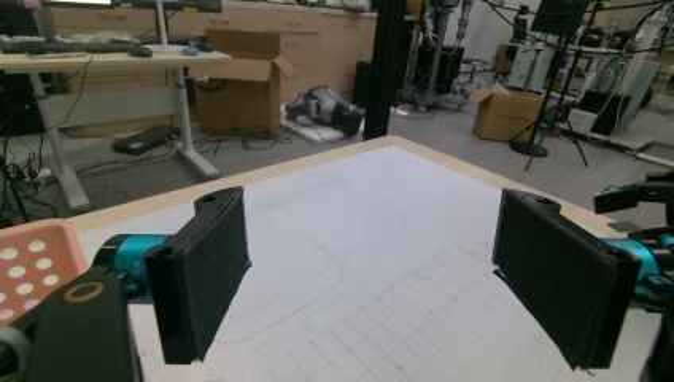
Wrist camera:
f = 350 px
Q: distance between the surface at (23, 261) and the surface at (293, 144)? -> Approximately 2.17 metres
Roughly how far is the surface at (158, 279) from the surface at (186, 202) in the actual scene? -> Approximately 0.41 metres
Range to the surface at (23, 261)? -> Approximately 0.24 metres
Would the surface at (178, 78) be more than 3 metres from the camera in this shot? True or false? -> False
distance camera the surface at (267, 115) -> Approximately 2.35 metres
i need the depth for the surface at (186, 202) -> Approximately 0.45 metres
Find which of the surface at (293, 144) and the surface at (410, 107) lies farther from the camera. -> The surface at (410, 107)
